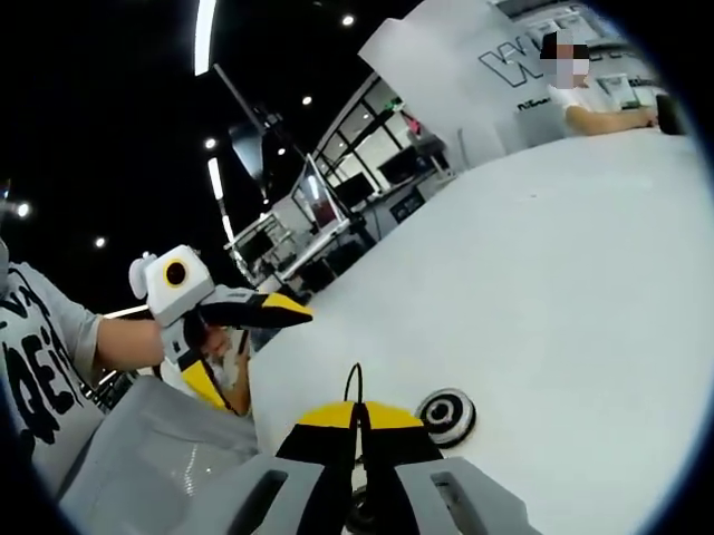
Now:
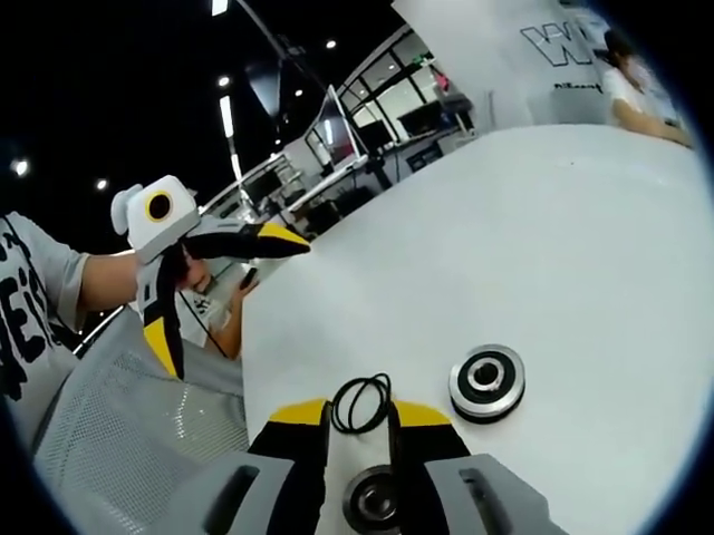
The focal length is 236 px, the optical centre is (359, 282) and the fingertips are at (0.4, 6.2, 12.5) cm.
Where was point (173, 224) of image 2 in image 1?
[190, 290]
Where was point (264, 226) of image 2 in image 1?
[269, 297]
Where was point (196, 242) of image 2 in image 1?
[210, 310]
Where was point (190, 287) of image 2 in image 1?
[210, 349]
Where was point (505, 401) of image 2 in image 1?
[454, 431]
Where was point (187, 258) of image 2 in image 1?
[204, 324]
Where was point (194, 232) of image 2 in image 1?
[208, 300]
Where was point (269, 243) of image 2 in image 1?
[274, 312]
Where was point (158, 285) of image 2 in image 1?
[187, 340]
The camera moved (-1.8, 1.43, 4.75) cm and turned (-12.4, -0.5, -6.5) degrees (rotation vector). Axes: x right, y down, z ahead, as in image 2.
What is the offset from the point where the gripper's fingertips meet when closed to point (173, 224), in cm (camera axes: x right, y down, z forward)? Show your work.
Same point in image 1: (190, 290)
Lens distortion: too large to triangulate
Depth ≈ 16.1 cm
Right of the camera ≈ -17.0 cm
Down from the camera ≈ -5.3 cm
Offset = (right, down, depth) − fingertips = (-17.0, -5.3, 16.1) − (0.4, 6.2, 12.5) = (-17.4, -11.5, 3.6) cm
Would the fingertips close on that exact spot? no
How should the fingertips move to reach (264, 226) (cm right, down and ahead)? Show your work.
Same point in image 1: (269, 297)
Lens distortion: too large to triangulate
Depth ≈ 19.2 cm
Right of the camera ≈ -8.4 cm
Down from the camera ≈ -4.9 cm
Offset = (right, down, depth) − fingertips = (-8.4, -4.9, 19.2) − (0.4, 6.2, 12.5) = (-8.8, -11.1, 6.7) cm
Would the fingertips close on that exact spot? no
